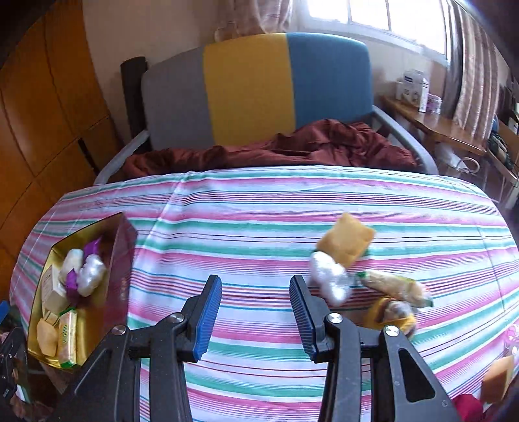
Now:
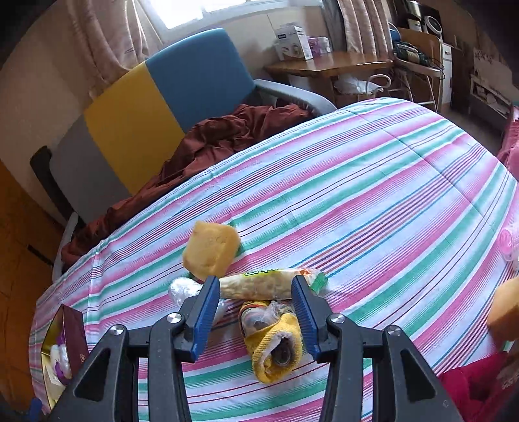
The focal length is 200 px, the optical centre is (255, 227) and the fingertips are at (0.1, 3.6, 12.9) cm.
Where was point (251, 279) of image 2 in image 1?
[396, 280]
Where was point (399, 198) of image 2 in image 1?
[466, 269]
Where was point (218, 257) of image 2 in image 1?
[359, 250]
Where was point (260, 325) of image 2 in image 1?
[404, 315]
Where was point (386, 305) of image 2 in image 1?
[444, 335]
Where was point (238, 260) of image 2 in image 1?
[363, 260]
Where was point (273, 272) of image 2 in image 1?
[411, 281]
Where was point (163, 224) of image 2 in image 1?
[287, 193]
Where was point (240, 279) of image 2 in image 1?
[388, 277]
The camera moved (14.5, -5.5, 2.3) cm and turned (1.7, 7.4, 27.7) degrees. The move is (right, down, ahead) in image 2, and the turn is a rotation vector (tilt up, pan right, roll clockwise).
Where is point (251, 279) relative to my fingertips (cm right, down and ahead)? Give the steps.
Match in image 1: (396, 280)
Lens distortion: too large to triangulate
Estimated depth ≈ 16.6 cm
Right of the camera ≈ -0.3 cm
Down from the camera ≈ 4.5 cm
From the fingertips = (right, down, depth) − fingertips = (-0.3, 4.5, 16.6) − (0.1, 3.6, 12.9) = (-0.4, 0.9, 3.7) cm
Is that point where the fingertips would close? no
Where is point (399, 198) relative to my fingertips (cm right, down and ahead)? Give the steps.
Match in image 1: (466, 269)
Lens distortion: too large to triangulate
Estimated depth ≈ 20.7 cm
Right of the camera ≈ 18.6 cm
Down from the camera ≈ -3.7 cm
From the fingertips = (right, down, depth) − fingertips = (18.6, -3.7, 20.7) − (0.1, 3.6, 12.9) = (18.5, -7.3, 7.8) cm
Is that point where the fingertips would close? no
